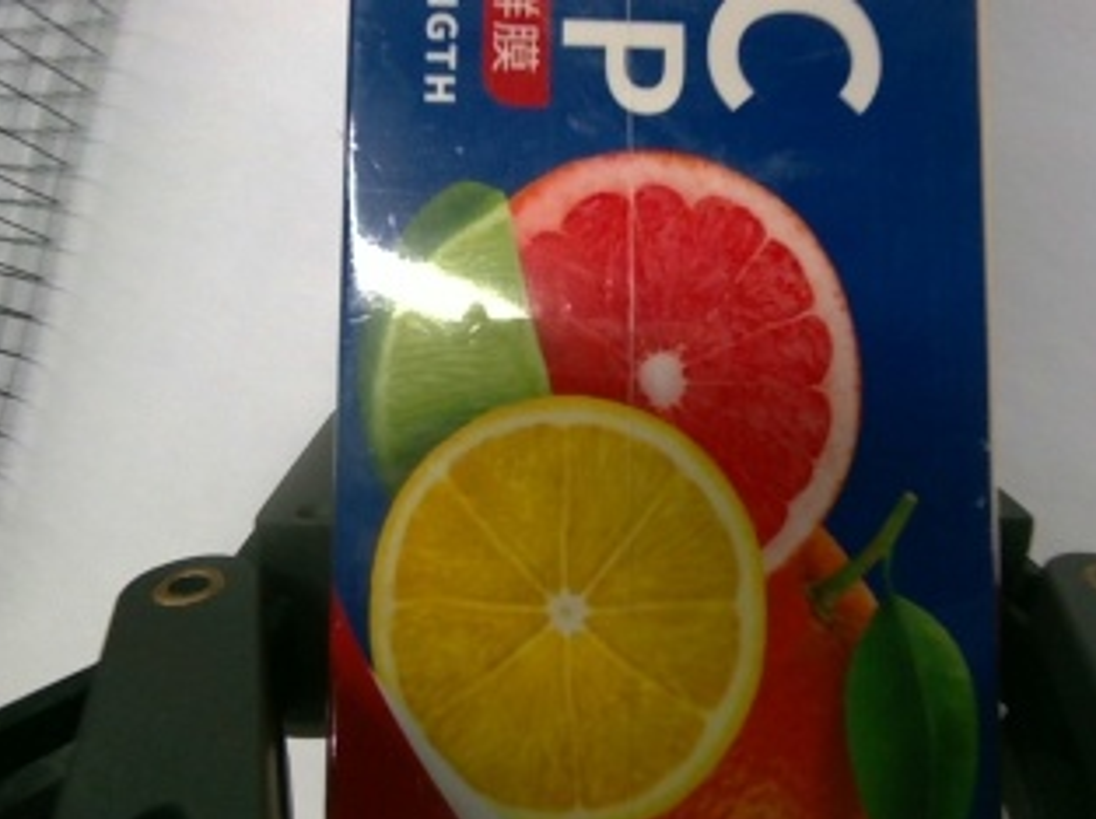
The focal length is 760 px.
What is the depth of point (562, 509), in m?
0.067
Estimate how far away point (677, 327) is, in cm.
6.9
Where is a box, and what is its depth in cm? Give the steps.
Location: (649, 435)
Opposite edges: (341, 419), (985, 419)
Apparent size = 985 - 341 = 644 px
True size ~ 5.8 cm
Distance from the camera = focal length * true size / apparent size = 760 * 5.8 / 644 = 6.8 cm
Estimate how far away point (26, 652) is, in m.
0.231
